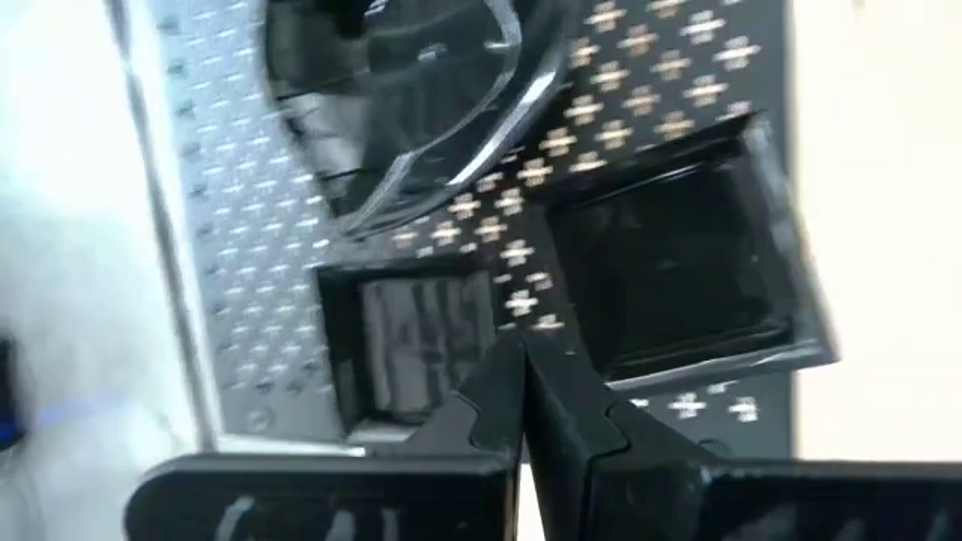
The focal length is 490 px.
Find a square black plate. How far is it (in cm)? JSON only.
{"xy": [669, 227], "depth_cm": 13.7}
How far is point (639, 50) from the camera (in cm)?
13.2
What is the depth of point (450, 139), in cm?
13.0
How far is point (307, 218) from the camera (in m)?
0.177
